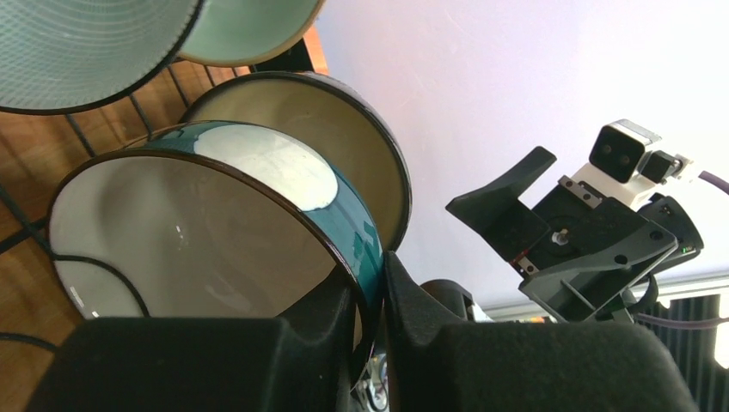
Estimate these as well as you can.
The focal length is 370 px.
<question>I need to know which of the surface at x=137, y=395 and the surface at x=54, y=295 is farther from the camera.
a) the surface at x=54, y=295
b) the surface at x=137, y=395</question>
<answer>a</answer>
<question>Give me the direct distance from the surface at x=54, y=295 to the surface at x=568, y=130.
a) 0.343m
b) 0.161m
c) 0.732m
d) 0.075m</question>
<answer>c</answer>
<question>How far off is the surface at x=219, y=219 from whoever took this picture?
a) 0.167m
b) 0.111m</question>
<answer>a</answer>
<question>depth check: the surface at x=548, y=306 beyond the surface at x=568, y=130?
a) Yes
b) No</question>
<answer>b</answer>
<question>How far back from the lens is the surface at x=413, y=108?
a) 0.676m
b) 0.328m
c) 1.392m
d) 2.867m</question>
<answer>a</answer>
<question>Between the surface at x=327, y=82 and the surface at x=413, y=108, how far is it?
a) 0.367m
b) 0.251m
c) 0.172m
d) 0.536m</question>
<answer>d</answer>
